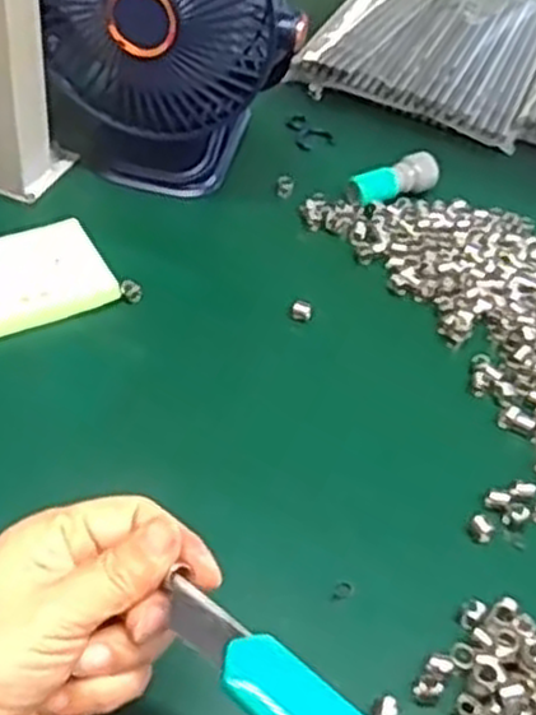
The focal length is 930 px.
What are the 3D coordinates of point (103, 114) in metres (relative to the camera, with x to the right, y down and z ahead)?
(-0.099, -0.146, 0.555)

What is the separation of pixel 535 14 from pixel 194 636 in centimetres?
69.6

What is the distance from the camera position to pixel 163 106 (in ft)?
1.81

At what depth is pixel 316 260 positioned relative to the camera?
56.5 centimetres

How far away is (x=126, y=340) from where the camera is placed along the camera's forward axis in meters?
0.50

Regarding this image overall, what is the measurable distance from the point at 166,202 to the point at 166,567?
33.9cm

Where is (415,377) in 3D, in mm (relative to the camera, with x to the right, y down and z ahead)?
(79, 11, 499)

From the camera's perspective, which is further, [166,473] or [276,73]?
[276,73]

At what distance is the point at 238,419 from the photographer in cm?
47.0

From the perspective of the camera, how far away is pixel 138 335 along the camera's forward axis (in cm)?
50.2

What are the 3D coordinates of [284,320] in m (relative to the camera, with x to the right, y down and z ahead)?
(0.009, -0.021, 0.523)

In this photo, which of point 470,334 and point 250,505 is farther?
point 470,334

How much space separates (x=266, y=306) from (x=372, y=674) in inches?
8.79

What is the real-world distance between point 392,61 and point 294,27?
0.23 metres

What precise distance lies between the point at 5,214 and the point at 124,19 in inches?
5.48

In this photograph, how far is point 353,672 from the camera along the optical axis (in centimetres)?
37.3

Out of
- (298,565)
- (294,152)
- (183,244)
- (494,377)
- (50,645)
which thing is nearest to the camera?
(50,645)

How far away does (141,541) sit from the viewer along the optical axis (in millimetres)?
302

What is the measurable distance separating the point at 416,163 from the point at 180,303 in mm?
201

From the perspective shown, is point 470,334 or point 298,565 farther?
point 470,334

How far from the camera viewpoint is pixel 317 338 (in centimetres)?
51.6

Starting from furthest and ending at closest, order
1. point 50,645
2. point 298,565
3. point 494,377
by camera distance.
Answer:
1. point 494,377
2. point 298,565
3. point 50,645

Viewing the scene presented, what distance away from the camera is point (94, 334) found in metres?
0.50
